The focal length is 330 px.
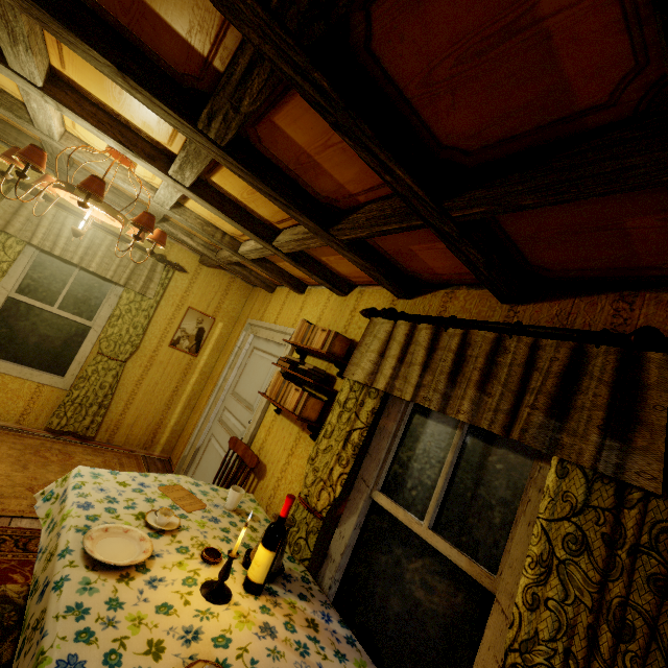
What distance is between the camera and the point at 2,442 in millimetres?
3555

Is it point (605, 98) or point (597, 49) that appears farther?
point (605, 98)

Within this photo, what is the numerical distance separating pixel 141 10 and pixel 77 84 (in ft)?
3.33

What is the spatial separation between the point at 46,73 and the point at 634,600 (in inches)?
136

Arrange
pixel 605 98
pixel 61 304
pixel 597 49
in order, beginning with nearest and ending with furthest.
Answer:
pixel 597 49 < pixel 605 98 < pixel 61 304

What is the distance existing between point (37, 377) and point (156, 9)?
4.34 m

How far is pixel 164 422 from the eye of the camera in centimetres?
485

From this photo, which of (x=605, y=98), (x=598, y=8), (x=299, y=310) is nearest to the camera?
(x=598, y=8)

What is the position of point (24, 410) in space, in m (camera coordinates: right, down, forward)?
(-3.67, 0.91, 3.96)

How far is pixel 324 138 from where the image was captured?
147cm

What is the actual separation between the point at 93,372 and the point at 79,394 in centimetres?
30

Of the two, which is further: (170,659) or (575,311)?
(575,311)

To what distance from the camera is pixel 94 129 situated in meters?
2.07

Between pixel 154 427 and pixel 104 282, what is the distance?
210 centimetres

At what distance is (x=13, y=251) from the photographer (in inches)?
144

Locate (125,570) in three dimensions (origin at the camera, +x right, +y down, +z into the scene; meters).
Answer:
(-0.90, 1.02, 1.44)

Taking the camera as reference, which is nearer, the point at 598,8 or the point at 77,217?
the point at 598,8

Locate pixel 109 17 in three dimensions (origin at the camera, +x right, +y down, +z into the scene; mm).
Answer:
(-896, -1261, 1330)

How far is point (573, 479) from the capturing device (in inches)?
49.1

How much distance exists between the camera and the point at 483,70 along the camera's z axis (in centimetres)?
94

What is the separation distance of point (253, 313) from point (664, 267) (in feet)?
14.2

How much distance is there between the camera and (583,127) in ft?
3.20

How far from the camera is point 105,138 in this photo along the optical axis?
2.12 meters
